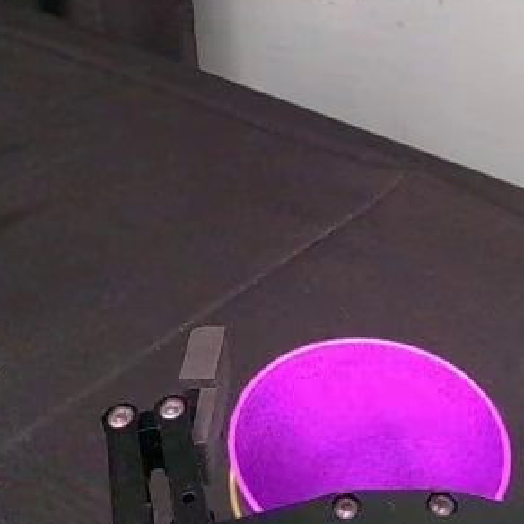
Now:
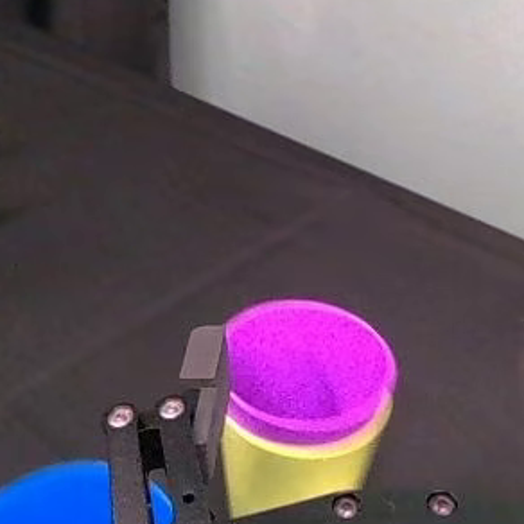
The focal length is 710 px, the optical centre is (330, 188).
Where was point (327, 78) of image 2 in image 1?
[369, 51]
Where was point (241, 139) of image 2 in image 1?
[274, 121]
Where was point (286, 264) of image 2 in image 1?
[332, 271]
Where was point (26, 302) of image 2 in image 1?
[10, 334]
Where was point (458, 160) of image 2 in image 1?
[523, 135]
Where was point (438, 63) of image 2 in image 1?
[496, 25]
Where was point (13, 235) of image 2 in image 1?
[2, 249]
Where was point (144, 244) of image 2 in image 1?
[158, 253]
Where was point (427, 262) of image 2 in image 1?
[509, 260]
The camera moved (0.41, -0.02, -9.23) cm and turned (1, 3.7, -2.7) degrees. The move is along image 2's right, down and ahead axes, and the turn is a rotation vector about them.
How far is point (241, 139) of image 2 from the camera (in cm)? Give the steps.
Match in image 1: (274, 121)
Lens distortion: small
Corrected for the turn = (274, 121) rotated by (-1, -3.7, 2.7) degrees = (231, 129)
Shift in x = 231 − 241 = -10 px
Pixels from centre = 231 − 330 = -99 px
Depth = (focal length × move right − pixels from centre × move ahead) ÷ shift = (710 × 0.41 − (-99) × (-9.23)) ÷ (-10) = (291.1 − 913.77) ÷ (-10) = -622.67 ÷ (-10) = 62.3 cm
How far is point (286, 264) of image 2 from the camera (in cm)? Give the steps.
Match in image 1: (332, 271)
Lens distortion: small
Corrected for the turn = (332, 271) rotated by (-1, -3.7, 2.7) degrees = (282, 283)
Shift in y = 283 − 264 = 19 px
Pixels from centre = 283 − 188 = 95 px
Depth = (focal length × move down − pixels from centre × move ahead) ÷ shift = (710 × (-0.02) − 95 × (-9.23)) ÷ 19 = (-14.2 − (-876.85)) ÷ 19 = 862.65 ÷ 19 = 45.4 cm
